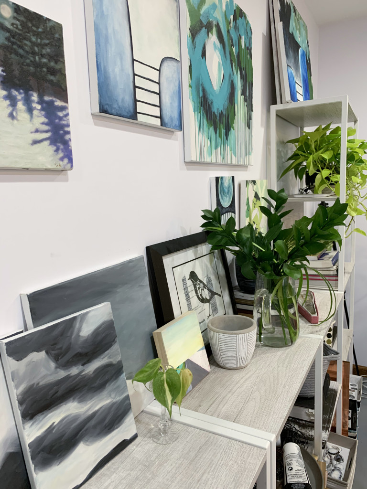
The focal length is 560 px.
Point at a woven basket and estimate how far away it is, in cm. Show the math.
Position in the image: (311, 373)
Edge pixels: (302, 396), (332, 349)
Size in the image = sqrt((332 - 302)**2 + (396 - 349)**2) = 56 px
Physical size ~ 19.3 cm
Depth = focal length * physical size / size in the image = 560 * 19.3 / 56 = 193.0 cm
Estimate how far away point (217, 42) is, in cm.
183.6
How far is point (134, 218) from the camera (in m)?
1.511
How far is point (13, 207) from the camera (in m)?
1.227
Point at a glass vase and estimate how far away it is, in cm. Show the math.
Position in the image: (276, 311)
Edge pixels: (273, 279), (280, 347)
Size in the image = sqrt((280 - 273)**2 + (347 - 279)**2) = 68 px
Physical size ~ 21.3 cm
Depth = focal length * physical size / size in the image = 560 * 21.3 / 68 = 175.4 cm
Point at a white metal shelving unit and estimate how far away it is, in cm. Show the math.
Position in the image: (280, 154)
Edge pixels: (302, 102), (339, 432)
Size in the image = sqrt((339 - 302)**2 + (432 - 102)**2) = 332 px
Physical size ~ 143.2 cm
Depth = focal length * physical size / size in the image = 560 * 143.2 / 332 = 241.5 cm
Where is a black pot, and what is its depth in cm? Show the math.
Position in the image: (244, 282)
Edge pixels: (236, 261), (252, 293)
Size in the image = sqrt((252 - 236)**2 + (293 - 261)**2) = 36 px
Physical size ~ 12.5 cm
Depth = focal length * physical size / size in the image = 560 * 12.5 / 36 = 194.4 cm
